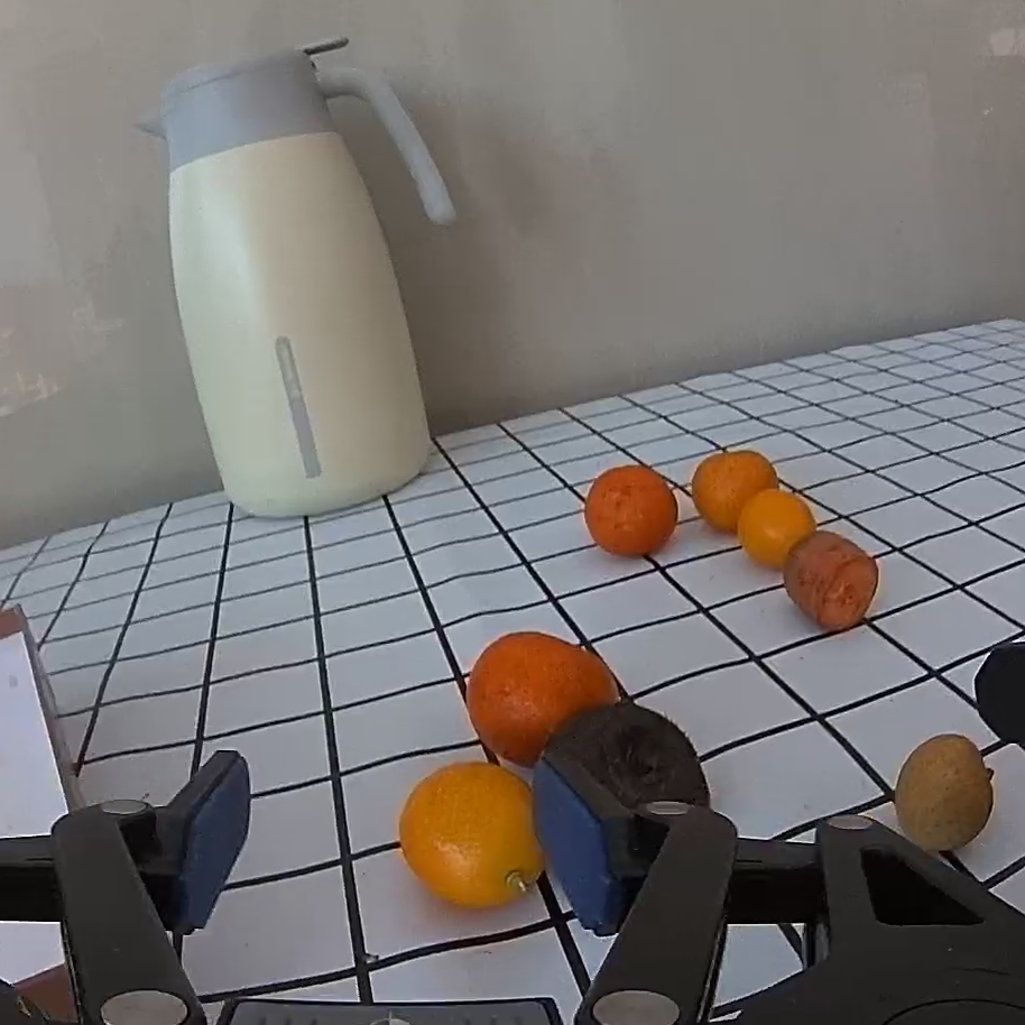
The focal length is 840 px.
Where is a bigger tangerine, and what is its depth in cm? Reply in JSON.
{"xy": [538, 698], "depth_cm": 21.1}
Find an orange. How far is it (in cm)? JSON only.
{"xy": [471, 832], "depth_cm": 17.8}
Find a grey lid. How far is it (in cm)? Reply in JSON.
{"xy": [242, 113], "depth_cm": 40.1}
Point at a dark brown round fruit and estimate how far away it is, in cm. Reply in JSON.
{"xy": [634, 754], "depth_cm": 18.0}
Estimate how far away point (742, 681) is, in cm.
24.7
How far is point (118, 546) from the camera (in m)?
0.51
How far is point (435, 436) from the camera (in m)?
0.57
